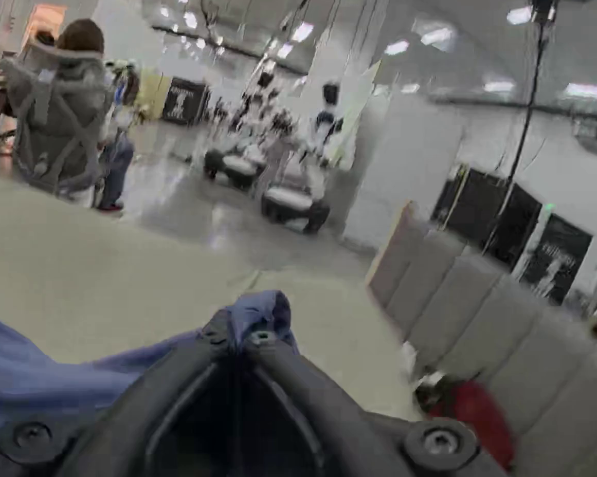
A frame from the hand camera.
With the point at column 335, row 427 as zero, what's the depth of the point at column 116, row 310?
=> 460 mm
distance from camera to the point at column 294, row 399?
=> 73 mm
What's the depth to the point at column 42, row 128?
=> 796 mm
